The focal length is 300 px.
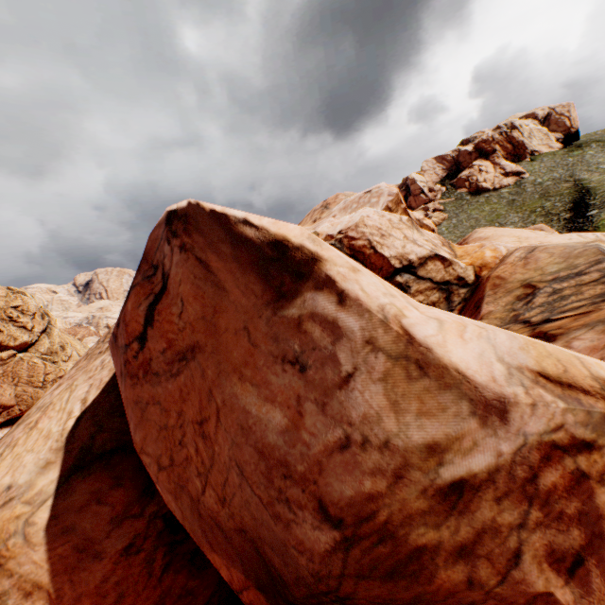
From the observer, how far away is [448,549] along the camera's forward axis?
12.8 feet

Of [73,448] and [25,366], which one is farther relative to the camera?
[25,366]

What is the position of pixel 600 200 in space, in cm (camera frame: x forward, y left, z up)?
(4859, -4791, 1632)

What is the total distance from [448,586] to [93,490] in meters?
9.43

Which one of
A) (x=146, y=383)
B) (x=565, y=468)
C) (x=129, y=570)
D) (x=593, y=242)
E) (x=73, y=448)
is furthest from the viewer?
(x=593, y=242)

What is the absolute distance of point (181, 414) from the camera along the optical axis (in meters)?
6.70

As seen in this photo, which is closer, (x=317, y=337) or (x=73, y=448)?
(x=317, y=337)

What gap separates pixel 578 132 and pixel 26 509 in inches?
4499

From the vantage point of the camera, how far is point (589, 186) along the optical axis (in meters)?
56.0

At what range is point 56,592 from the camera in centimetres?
828

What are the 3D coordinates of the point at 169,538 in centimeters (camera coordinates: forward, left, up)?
(938, 412, -731)

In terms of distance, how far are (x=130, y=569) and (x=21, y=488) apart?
4015 mm

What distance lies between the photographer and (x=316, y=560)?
4.30m

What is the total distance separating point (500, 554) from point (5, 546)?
12.1 m

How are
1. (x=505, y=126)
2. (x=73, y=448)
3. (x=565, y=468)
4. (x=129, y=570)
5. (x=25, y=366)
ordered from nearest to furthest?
(x=565, y=468) < (x=129, y=570) < (x=73, y=448) < (x=25, y=366) < (x=505, y=126)

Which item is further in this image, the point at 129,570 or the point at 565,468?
the point at 129,570

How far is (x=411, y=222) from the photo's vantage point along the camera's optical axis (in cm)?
1928

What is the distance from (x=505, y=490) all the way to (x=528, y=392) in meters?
1.23

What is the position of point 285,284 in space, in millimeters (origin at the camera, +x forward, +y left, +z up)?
(4832, 279, 294)

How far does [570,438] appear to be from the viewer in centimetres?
368

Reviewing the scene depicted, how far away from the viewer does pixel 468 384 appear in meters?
3.74

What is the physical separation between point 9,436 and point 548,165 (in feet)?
313

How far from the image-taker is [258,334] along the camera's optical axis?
5.06 meters
